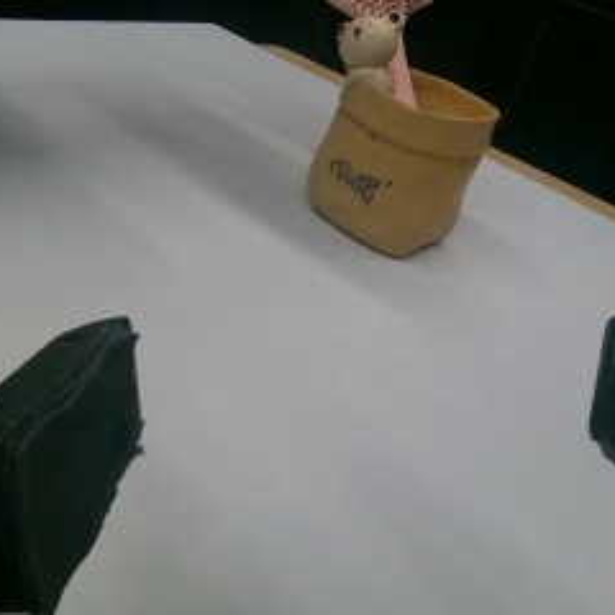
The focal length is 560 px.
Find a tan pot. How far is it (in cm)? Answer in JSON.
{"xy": [398, 160], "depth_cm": 26.4}
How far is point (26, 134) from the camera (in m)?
0.32
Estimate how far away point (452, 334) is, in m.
0.25
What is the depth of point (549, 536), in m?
0.18
